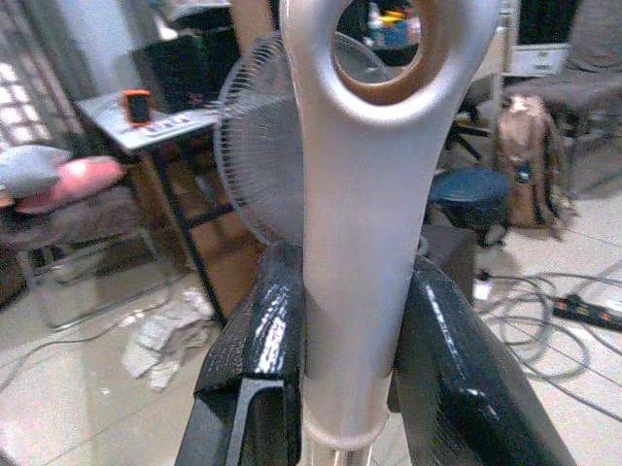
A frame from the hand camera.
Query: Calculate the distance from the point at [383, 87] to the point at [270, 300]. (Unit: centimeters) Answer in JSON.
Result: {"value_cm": 4.2}
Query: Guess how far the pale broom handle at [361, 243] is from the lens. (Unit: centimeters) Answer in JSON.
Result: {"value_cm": 6.8}
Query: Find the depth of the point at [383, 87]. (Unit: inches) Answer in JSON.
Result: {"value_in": 2.6}
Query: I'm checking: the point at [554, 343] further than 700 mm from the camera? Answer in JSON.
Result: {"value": true}
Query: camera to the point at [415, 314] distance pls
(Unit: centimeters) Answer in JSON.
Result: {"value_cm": 7.6}
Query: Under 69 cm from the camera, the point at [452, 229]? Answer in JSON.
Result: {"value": false}
